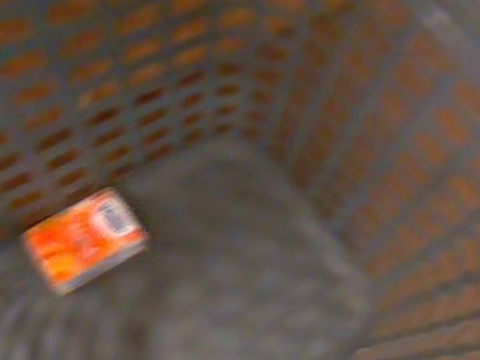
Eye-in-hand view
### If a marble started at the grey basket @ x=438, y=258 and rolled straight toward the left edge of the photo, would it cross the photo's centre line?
yes

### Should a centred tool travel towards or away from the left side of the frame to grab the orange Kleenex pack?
towards

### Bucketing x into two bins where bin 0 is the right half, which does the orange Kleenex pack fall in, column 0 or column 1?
column 1

